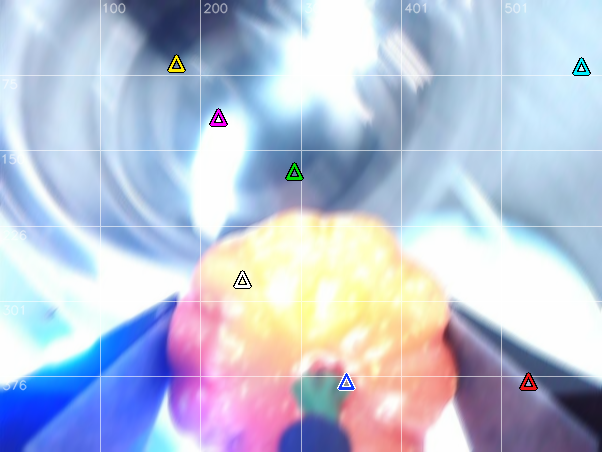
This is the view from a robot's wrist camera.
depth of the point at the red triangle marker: 84mm.
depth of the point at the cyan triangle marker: 312mm.
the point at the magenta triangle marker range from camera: 308mm.
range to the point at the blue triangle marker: 90mm.
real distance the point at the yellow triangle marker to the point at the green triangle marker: 108mm.
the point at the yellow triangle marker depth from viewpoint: 288mm.
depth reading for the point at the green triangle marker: 308mm.
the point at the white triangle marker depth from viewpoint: 98mm.
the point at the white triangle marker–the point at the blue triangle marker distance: 32mm.
